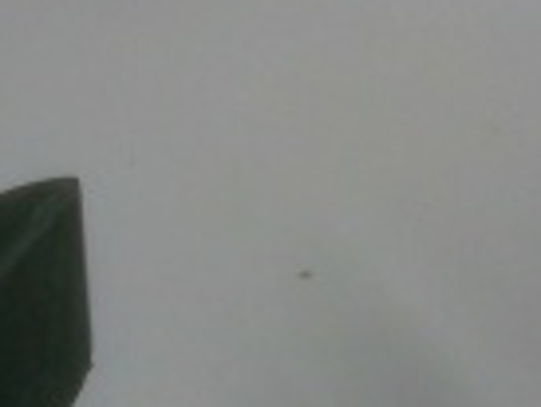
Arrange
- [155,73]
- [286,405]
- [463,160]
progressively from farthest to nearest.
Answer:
[155,73]
[463,160]
[286,405]

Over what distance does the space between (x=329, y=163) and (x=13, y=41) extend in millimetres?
112

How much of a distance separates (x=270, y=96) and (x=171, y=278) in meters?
0.06

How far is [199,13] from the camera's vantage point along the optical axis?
26.7 centimetres

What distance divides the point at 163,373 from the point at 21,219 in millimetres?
116

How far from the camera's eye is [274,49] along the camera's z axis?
25.4 cm

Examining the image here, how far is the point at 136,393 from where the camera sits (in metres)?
0.20

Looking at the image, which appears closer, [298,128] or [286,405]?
[286,405]

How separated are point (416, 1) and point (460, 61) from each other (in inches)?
1.12

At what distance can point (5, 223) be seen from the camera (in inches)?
3.42

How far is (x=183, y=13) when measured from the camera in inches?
10.55

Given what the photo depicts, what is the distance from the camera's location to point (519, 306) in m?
0.20

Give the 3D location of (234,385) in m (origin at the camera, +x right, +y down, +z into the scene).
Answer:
(-0.008, 0.040, 0.194)

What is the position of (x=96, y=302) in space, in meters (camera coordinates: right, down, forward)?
(-0.042, 0.024, 0.211)

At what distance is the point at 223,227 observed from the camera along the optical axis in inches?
8.61

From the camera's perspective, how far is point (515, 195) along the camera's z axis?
213 millimetres

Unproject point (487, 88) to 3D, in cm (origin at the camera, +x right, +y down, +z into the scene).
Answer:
(6.0, -3.2, 23.4)

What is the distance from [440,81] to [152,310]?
0.333 ft

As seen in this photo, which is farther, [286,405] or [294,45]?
[294,45]

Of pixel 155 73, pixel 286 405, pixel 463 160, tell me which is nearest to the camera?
pixel 286 405

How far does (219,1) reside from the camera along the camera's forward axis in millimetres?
269

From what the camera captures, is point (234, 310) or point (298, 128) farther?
point (298, 128)

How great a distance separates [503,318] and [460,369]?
16 mm
